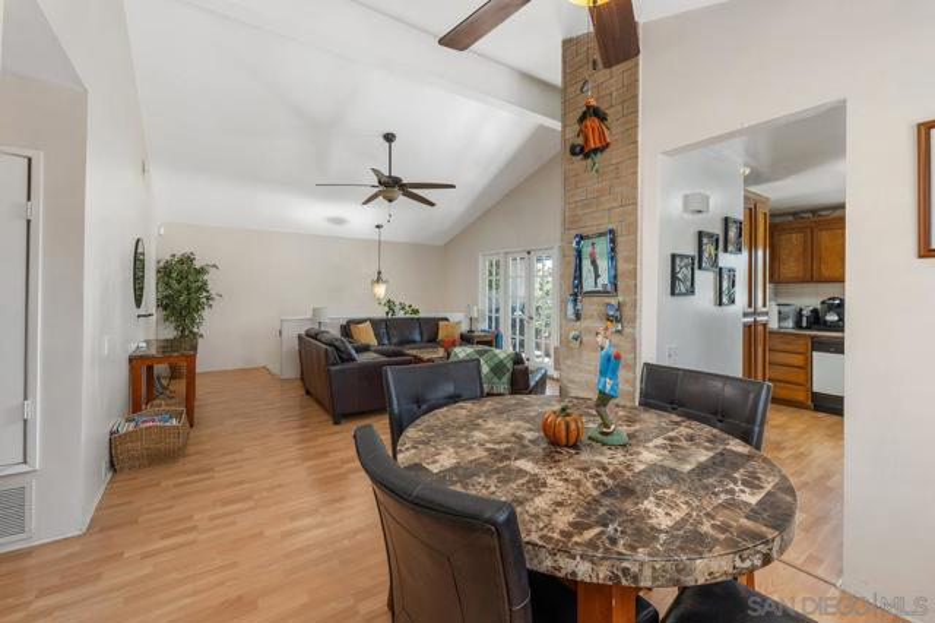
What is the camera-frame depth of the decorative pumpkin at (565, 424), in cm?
130.0
